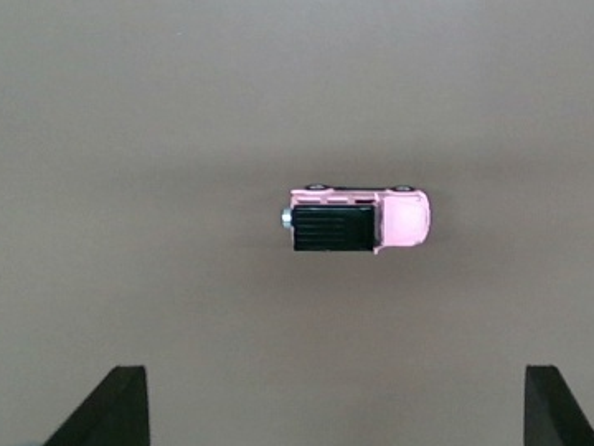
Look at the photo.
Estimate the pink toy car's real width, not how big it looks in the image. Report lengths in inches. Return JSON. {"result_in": 2}
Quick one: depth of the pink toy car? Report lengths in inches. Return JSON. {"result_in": 22}
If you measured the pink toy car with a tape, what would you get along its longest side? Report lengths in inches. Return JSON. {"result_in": 5}
